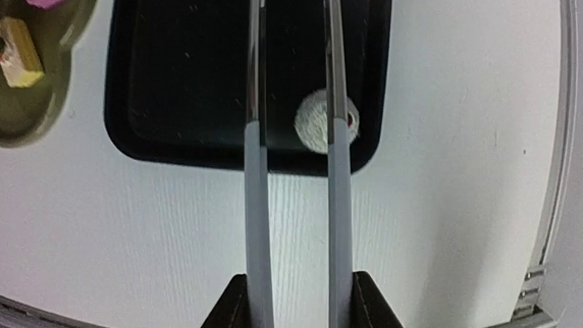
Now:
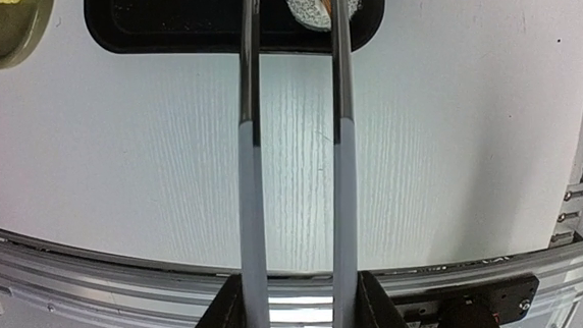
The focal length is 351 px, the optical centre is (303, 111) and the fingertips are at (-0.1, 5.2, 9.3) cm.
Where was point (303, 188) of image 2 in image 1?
[298, 281]
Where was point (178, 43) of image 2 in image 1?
[193, 155]
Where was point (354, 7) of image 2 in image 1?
[354, 135]
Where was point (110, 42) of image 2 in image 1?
[127, 145]
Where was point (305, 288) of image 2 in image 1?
out of view
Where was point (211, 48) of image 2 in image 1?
[227, 166]
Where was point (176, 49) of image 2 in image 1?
[190, 161]
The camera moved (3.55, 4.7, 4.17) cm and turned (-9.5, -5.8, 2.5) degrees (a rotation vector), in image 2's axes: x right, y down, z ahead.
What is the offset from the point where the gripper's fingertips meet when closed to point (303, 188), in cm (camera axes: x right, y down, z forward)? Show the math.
Match in image 1: (298, 281)
Lens distortion: large, but it has little effect on this depth
With the camera's turn undone = (298, 281) rotated by (9.5, 5.8, -2.5) degrees = (339, 214)
Parallax in x = 339 - 303 = 36 px
Pixels from centre = 339 - 303 = 36 px
Depth = (focal length * move right - pixels from centre * move ahead) / parallax = (351 * 3.55 - 36 * 4.17) / 36 = (1246.05 - 150.12) / 36 = 1095.93 / 36 = 30.4 cm
Right of the camera = (x - centre x) * depth / focal length = (303 - 303) * 30.4 / 351 = 0.0 cm
Down from the camera = (y - centre y) * depth / focal length = (188 - 111) * 30.4 / 351 = 6.7 cm
Offset = (right, down, depth) - fingertips = (0.0, 6.7, 30.4) - (-0.1, 5.2, 9.3) = (0.1, 1.5, 21.1) cm
Is that point where the fingertips would close? no
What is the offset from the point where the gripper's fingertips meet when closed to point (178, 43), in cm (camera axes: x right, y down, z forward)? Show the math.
Match in image 1: (193, 155)
Lens distortion: too large to triangulate
Depth ~ 26.6 cm
Right of the camera ~ -10.0 cm
Down from the camera ~ -5.5 cm
Offset = (right, down, depth) - fingertips = (-10.0, -5.5, 26.6) - (-0.1, 5.2, 9.3) = (-9.9, -10.7, 17.3) cm
Is that point where the fingertips would close? no
